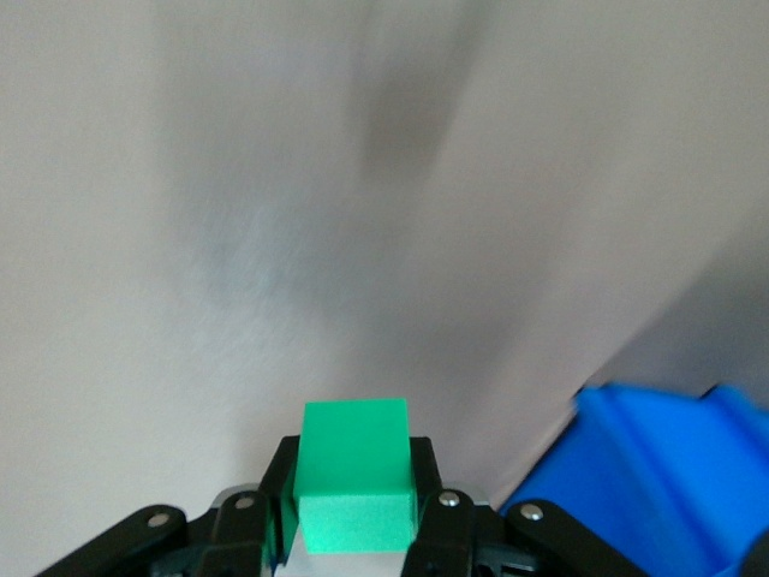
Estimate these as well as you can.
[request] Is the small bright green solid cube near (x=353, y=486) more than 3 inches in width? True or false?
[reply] False
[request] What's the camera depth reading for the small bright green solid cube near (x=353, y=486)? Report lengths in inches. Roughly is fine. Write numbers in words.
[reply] Five inches
